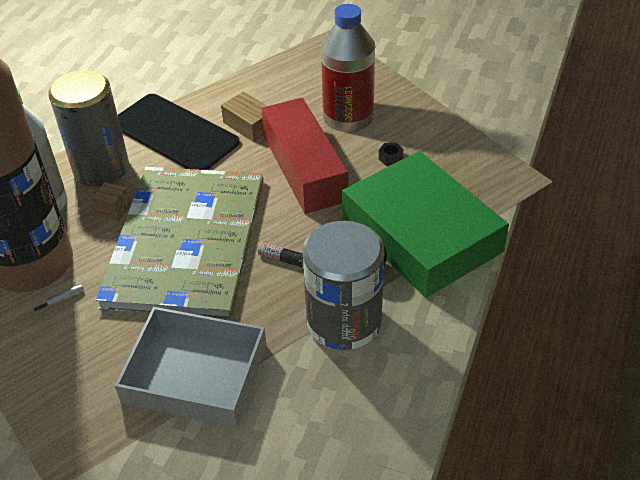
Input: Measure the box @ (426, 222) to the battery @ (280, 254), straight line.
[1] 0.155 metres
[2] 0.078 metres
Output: 1
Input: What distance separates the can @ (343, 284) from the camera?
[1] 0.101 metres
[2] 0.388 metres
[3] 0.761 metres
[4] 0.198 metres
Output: 3
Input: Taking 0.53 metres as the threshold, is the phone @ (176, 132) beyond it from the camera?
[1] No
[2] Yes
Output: 2
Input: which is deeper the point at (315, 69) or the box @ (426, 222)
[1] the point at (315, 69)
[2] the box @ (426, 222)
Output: 1
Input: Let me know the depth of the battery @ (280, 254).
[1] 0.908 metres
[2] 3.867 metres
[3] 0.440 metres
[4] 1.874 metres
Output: 1
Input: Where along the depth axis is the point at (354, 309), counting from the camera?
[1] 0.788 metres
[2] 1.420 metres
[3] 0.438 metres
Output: 1
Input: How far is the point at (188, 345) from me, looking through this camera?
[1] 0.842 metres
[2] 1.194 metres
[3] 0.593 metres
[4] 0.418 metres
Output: 1
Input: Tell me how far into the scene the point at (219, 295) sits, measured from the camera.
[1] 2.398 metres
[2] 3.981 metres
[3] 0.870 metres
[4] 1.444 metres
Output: 3
